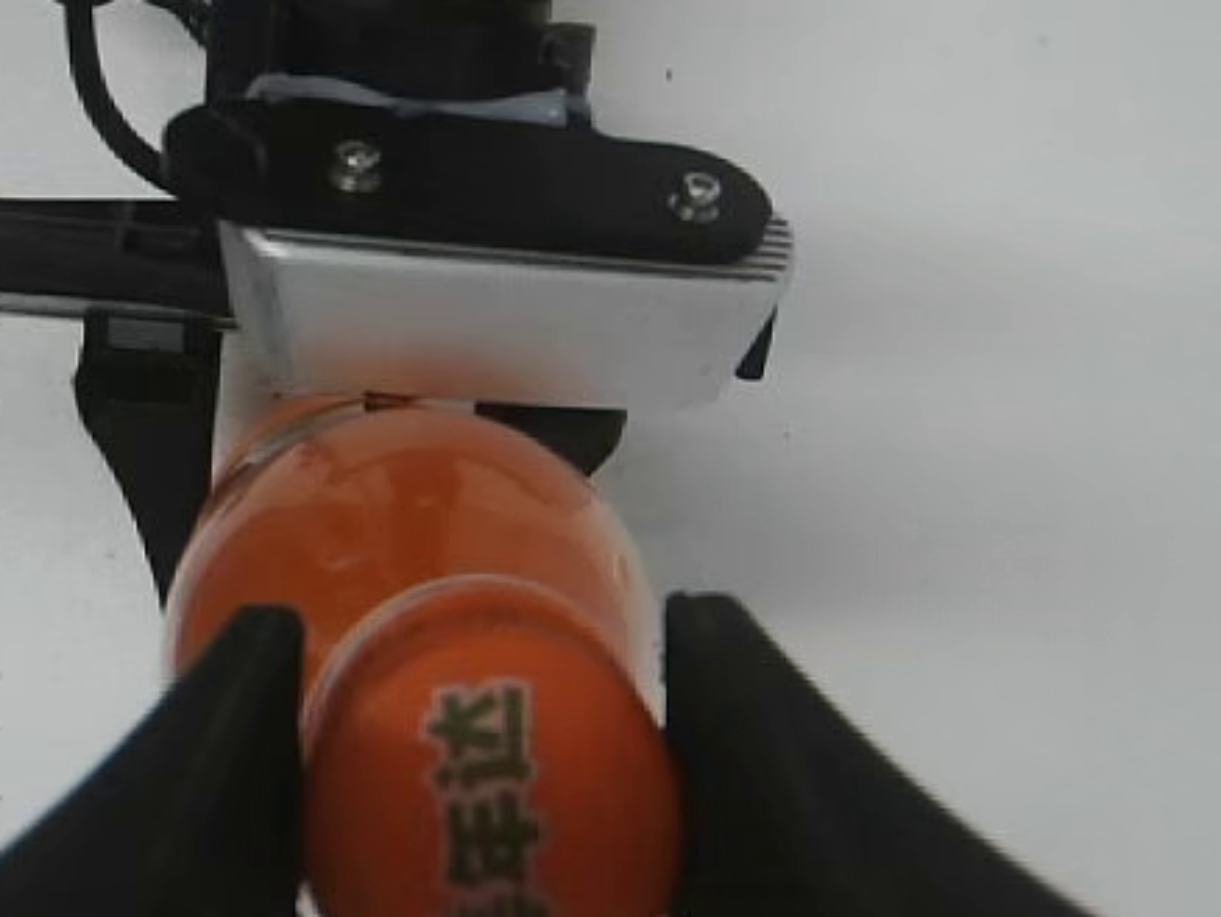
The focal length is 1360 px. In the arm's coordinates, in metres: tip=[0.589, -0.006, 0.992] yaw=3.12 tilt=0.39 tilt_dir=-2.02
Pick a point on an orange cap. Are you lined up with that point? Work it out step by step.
Orange cap: pixel (489, 801)
Where the gripper would land: (487, 702)
Error right in the picture: about -0.004 m
Error up in the picture: about -0.001 m
Picture right, in the arm's axes = (cos(yaw), sin(yaw)) = (cos(3.12), sin(3.12)) = (-1.000, 0.022)
Picture up, in the arm's axes = (-sin(yaw), cos(yaw)) = (-0.022, -1.000)
Move = error right * picture right + error up * picture up = -0.004 * (-1.000, 0.022) + (-0.001) * (-0.022, -1.000) = (0.004, 0.001) m
Target = tip + move = (0.589, -0.006) + (0.004, 0.001) = (0.593, -0.005) m
Length of the move = sqrt(0.004^2 + 0.001^2) = 0.004 m
Lined up (within 0.02 m)? 0.004 < 0.02, so yes
